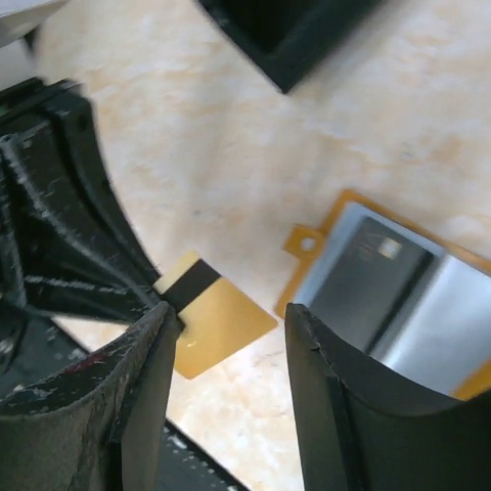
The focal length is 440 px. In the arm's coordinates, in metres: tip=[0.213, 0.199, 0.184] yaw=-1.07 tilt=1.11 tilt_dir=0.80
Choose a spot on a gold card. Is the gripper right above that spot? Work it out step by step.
Gold card: at (226, 321)
Where the gripper would land: (360, 314)
Gap right in the image ≈ -0.036 m
Gap up in the image ≈ -0.004 m
Image right, in the arm's axes = (cos(yaw), sin(yaw)) = (cos(-1.07), sin(-1.07)) = (0.480, -0.877)
Image up, in the arm's axes = (-sin(yaw), cos(yaw)) = (0.877, 0.480)
Move = gap right × image right + gap up × image up = -0.036 × (0.480, -0.877) + (-0.004) × (0.877, 0.480) = (-0.021, 0.030) m
Target = tip + move = (0.213, 0.199) + (-0.021, 0.030) = (0.192, 0.229) m
Length of the move = √((-0.021)² + 0.030²) = 0.037 m
Lined up (within 0.02 m)? 0.037 ≥ 0.02, so no
